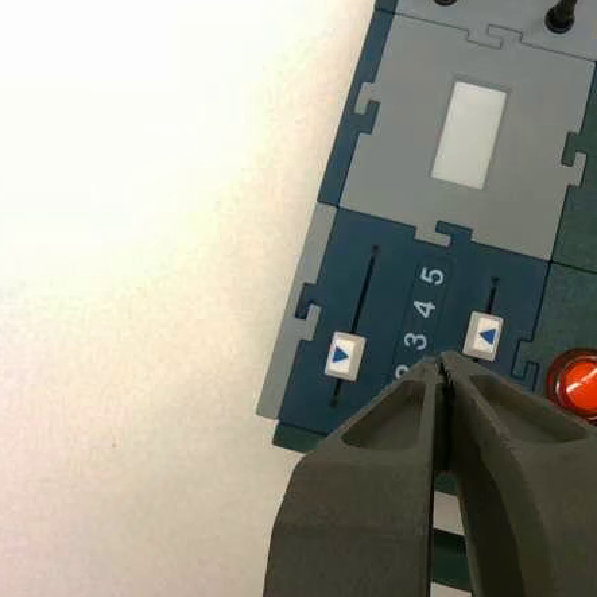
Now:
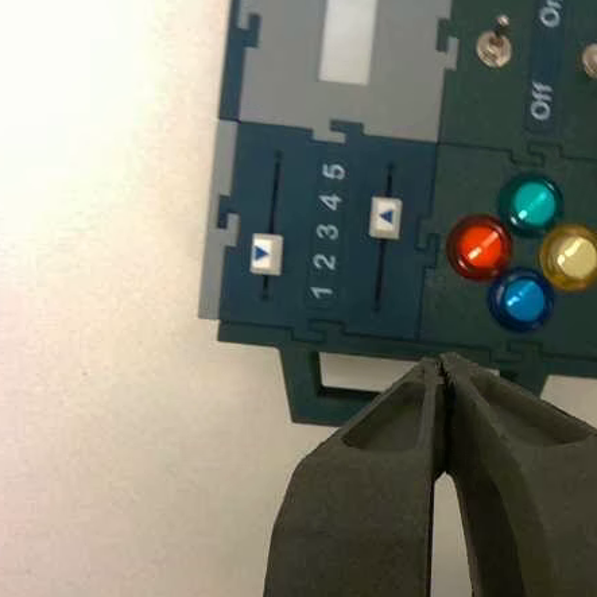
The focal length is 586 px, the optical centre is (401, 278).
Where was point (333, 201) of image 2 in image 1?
[426, 308]
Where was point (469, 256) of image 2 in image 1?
[571, 393]
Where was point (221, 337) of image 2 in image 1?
[276, 440]
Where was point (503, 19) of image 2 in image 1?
out of view
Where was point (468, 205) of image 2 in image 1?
[576, 335]
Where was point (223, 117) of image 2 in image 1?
[322, 201]
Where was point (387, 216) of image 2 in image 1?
[488, 335]
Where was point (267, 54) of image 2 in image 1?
[380, 143]
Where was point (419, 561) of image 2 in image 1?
on the gripper
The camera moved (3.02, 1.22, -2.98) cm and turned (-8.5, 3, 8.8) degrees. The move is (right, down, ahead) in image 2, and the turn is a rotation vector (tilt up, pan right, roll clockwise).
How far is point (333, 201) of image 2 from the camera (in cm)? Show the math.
Same point in image 1: (426, 308)
Lens distortion: small
Without the rotation = (426, 308) rotated by (8.5, -3, -8.8) degrees = (393, 219)
Shift in x = 393 - 333 = 60 px
Pixels from centre = 393 - 401 = -8 px
Depth = (focal length * move right - pixels from centre * move ahead) / shift = (586 * 3.02 - (-8) * (-2.98)) / 60 = (1769.72 - 23.84) / 60 = 1745.88 / 60 = 29.1 cm
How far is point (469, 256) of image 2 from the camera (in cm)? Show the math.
Same point in image 1: (571, 393)
Lens distortion: small
Without the rotation = (571, 393) rotated by (8.5, -3, -8.8) degrees = (545, 280)
Shift in x = 545 - 469 = 76 px
Pixels from centre = 545 - 401 = 144 px
Depth = (focal length * move right - pixels from centre * move ahead) / shift = (586 * 3.02 - 144 * (-2.98)) / 76 = (1769.72 - (-429.12)) / 76 = 2198.84 / 76 = 28.9 cm
